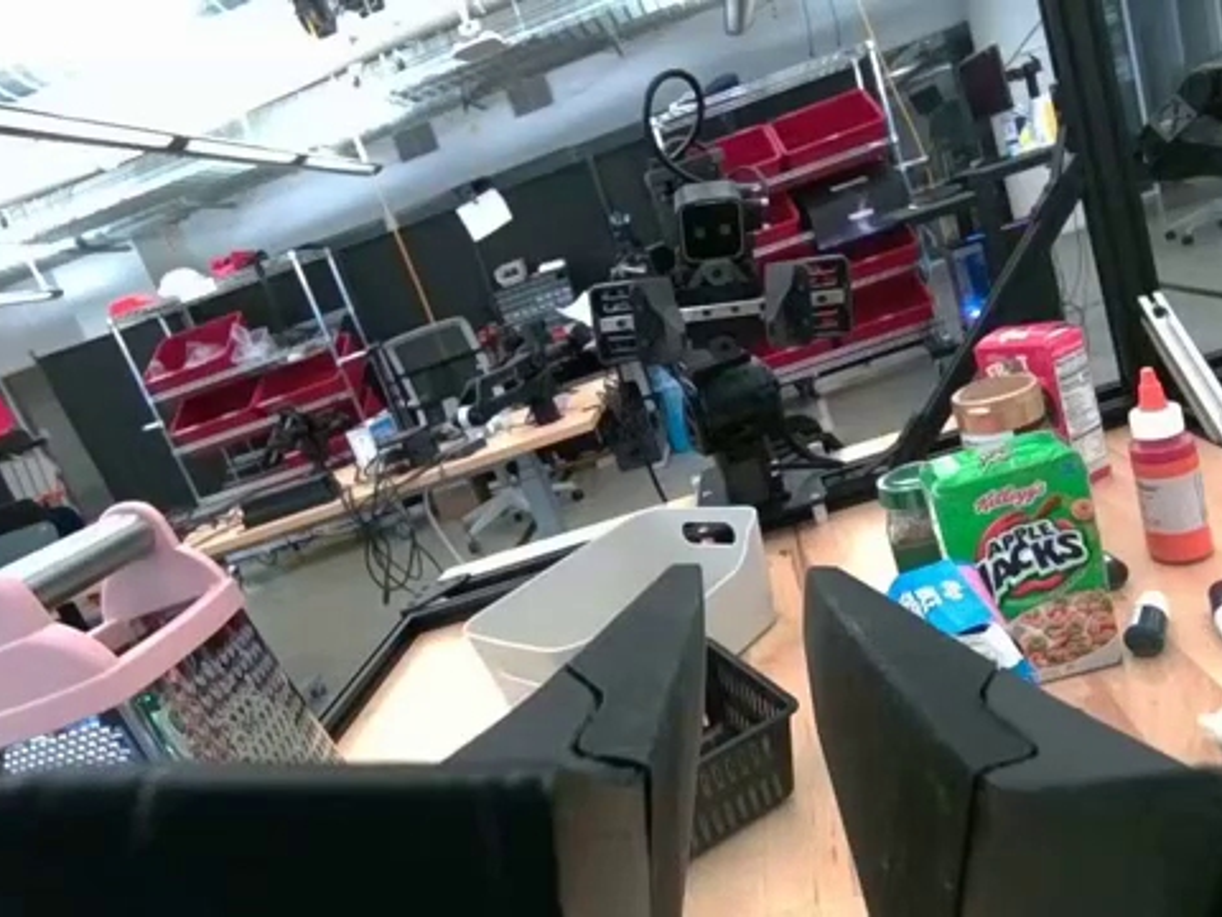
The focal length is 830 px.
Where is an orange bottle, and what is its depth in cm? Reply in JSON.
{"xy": [1164, 454], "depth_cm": 47.9}
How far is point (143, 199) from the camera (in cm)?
459.2
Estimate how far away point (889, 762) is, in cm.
7.5
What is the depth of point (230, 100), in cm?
413.9
